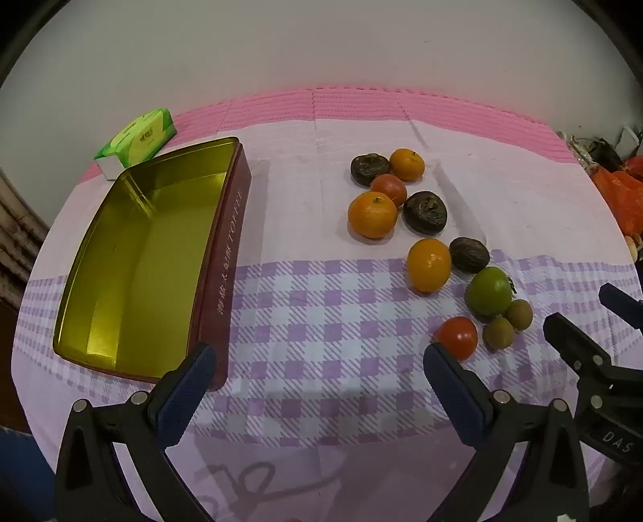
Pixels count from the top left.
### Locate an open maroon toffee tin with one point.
column 225, row 265

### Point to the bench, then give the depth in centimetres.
can't see any bench

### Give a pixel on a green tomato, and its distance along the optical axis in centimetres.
column 489, row 290, 14.8 centimeters

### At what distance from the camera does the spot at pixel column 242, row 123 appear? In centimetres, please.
32.8 centimeters

